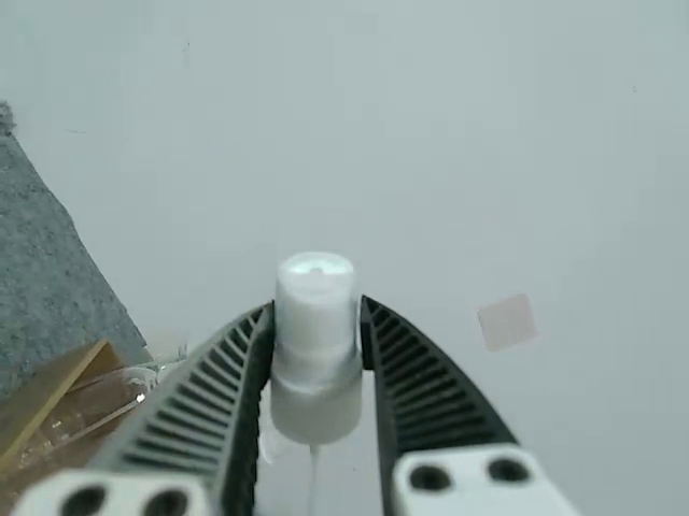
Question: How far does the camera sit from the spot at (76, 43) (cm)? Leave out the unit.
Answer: 46.3

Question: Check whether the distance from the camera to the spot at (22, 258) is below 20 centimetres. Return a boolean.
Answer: false

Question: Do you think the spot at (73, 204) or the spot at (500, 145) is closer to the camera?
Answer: spot at (73, 204)

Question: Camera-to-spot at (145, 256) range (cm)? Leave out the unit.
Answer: 50.2

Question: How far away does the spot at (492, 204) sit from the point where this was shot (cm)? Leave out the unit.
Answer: 53.1

